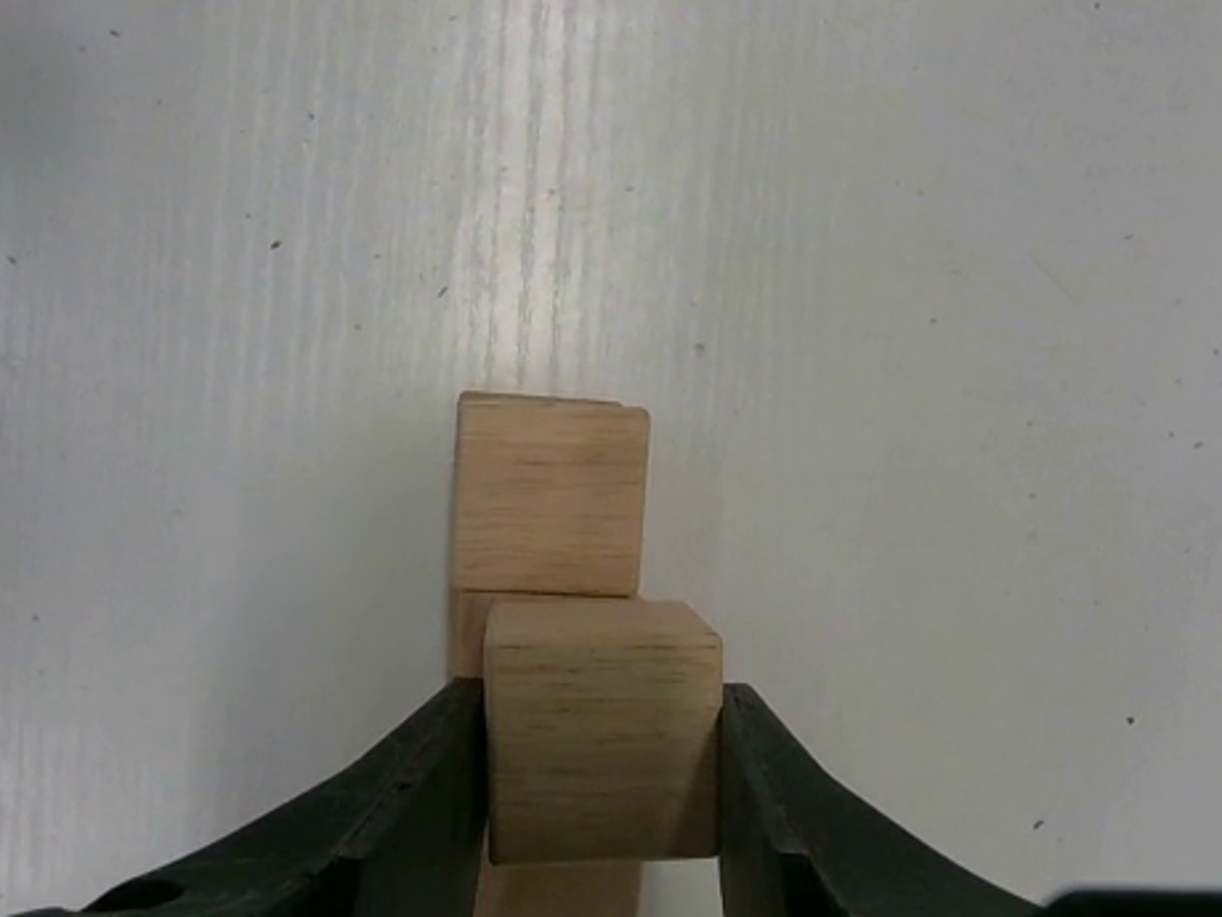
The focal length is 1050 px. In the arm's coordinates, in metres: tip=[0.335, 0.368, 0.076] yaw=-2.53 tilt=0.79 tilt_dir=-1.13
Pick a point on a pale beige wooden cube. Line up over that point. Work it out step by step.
Pale beige wooden cube: at (599, 687)
Going straight down, the gripper lands at: (601, 705)
Error right in the picture ~ -0.003 m
Error up in the picture ~ 0.007 m
Picture right, in the arm's axes = (cos(yaw), sin(yaw)) = (cos(-2.53), sin(-2.53)) = (-0.819, -0.574)
Picture up, in the arm's axes = (-sin(yaw), cos(yaw)) = (0.574, -0.819)
Move = error right * picture right + error up * picture up = -0.003 * (-0.819, -0.574) + 0.007 * (0.574, -0.819) = (0.006, -0.004) m
New position = tip + move = (0.335, 0.368) + (0.006, -0.004) = (0.341, 0.364) m
Distance to move = sqrt(0.006**2 + (-0.004)**2) = 0.007 m
Lined up before moving (within 0.02 m)? 0.007 < 0.02, so yes
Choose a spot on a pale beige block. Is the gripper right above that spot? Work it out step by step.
Pale beige block: at (551, 471)
Going straight down, the gripper lands at: (601, 705)
Error right in the picture ~ -0.006 m
Error up in the picture ~ 0.033 m
Picture right, in the arm's axes = (cos(yaw), sin(yaw)) = (cos(-2.53), sin(-2.53)) = (-0.819, -0.574)
Picture up, in the arm's axes = (-sin(yaw), cos(yaw)) = (0.574, -0.819)
Move = error right * picture right + error up * picture up = -0.006 * (-0.819, -0.574) + 0.033 * (0.574, -0.819) = (0.024, -0.024) m
New position = tip + move = (0.335, 0.368) + (0.024, -0.024) = (0.359, 0.344) m
Distance to move = sqrt(0.024**2 + (-0.024)**2) = 0.034 m
Lined up (within 0.02 m)? 0.034 >= 0.02, so no
